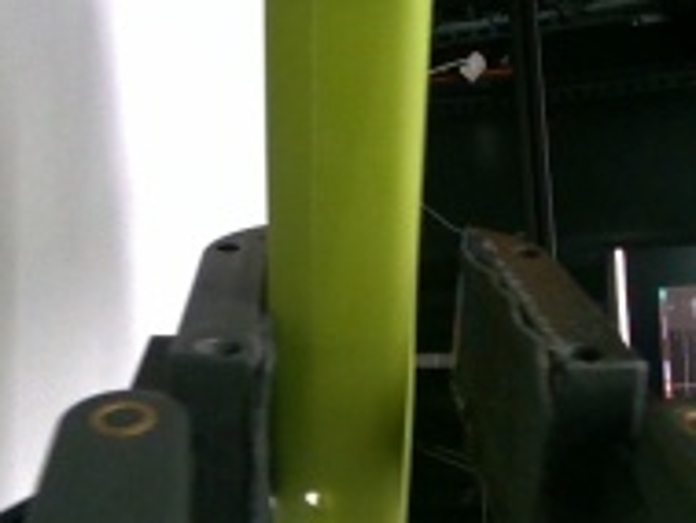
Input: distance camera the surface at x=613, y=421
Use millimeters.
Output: 77 millimeters.
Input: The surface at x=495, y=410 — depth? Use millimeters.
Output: 92 millimeters.
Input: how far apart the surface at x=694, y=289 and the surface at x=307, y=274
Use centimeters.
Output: 165.3 centimeters.
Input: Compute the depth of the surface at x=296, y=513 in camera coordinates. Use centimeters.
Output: 9.2 centimeters.
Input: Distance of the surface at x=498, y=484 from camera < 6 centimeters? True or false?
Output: False.
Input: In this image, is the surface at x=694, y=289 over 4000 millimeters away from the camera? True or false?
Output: False.
